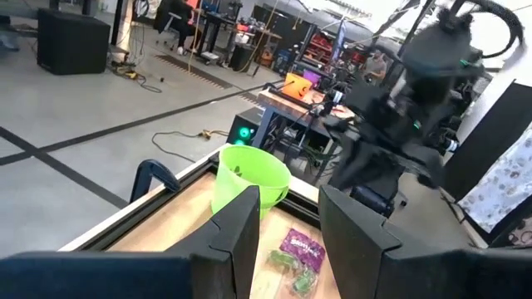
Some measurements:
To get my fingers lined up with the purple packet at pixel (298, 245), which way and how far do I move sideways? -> Right: 4.8cm
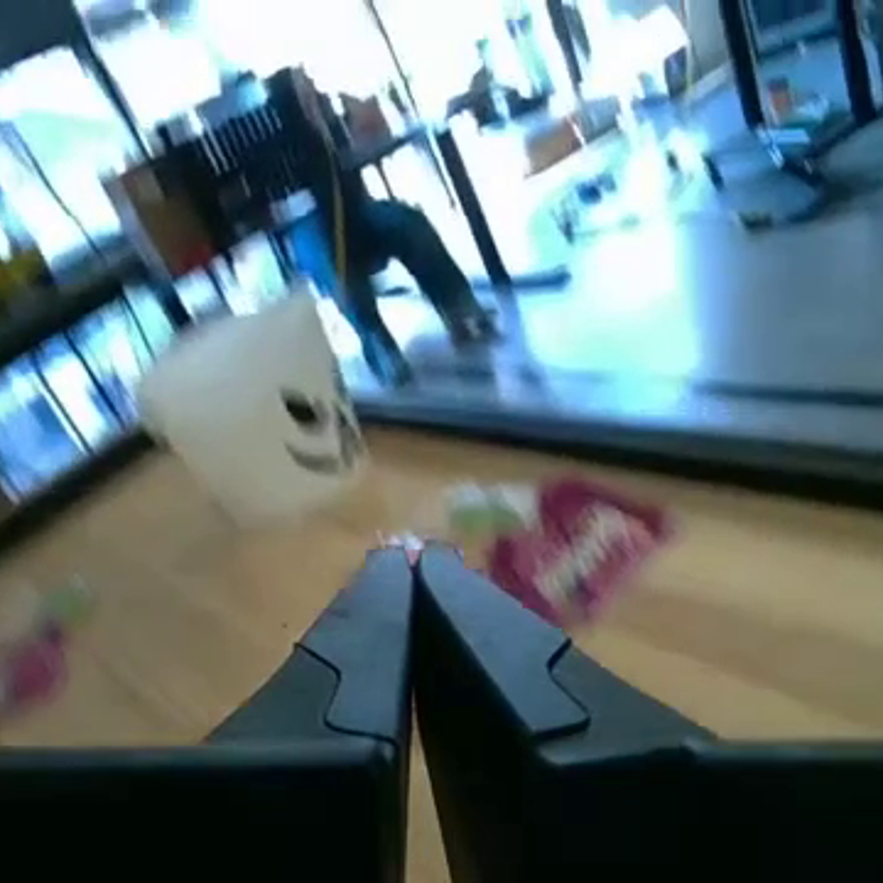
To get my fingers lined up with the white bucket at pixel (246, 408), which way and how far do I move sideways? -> Left: 6.6cm
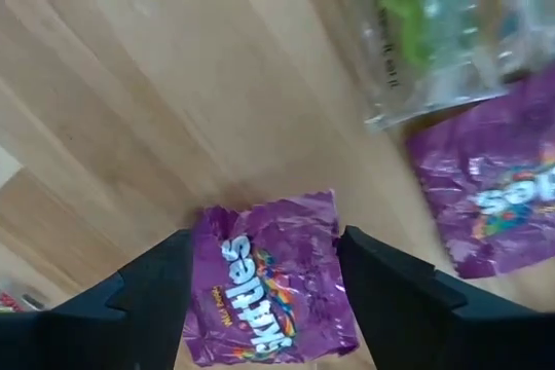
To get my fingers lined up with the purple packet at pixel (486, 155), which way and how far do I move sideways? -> Right: 7.0cm
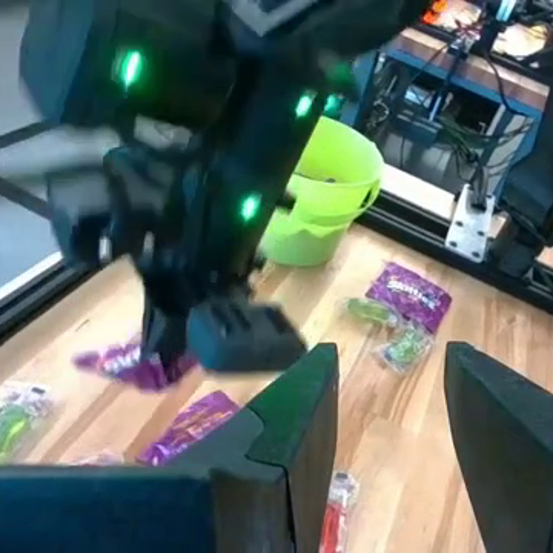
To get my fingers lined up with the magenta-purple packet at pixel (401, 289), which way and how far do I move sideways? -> Right: 4.3cm
